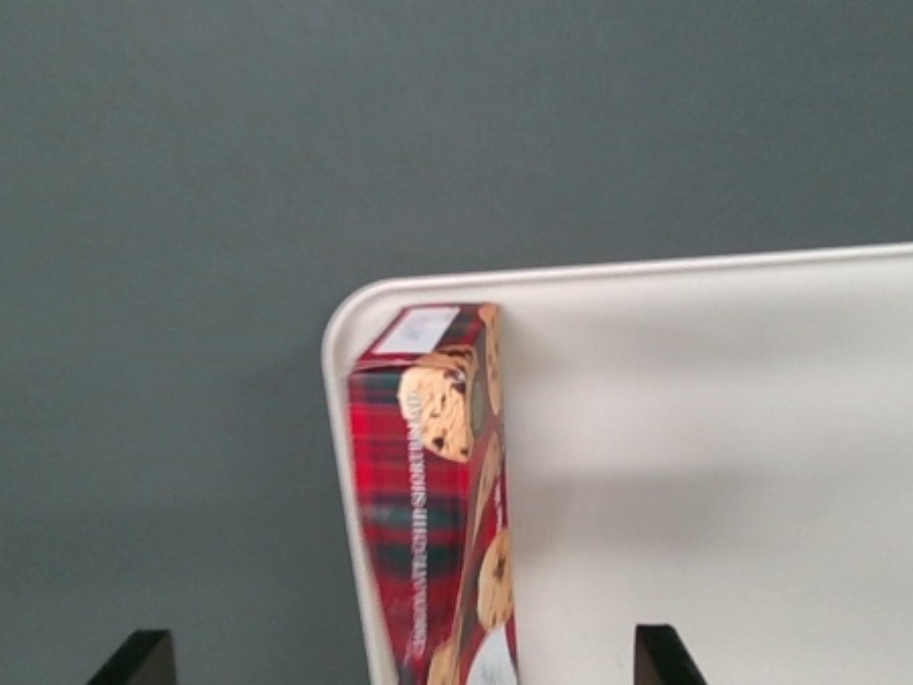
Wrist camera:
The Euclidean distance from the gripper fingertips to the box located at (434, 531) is 0.03 meters.
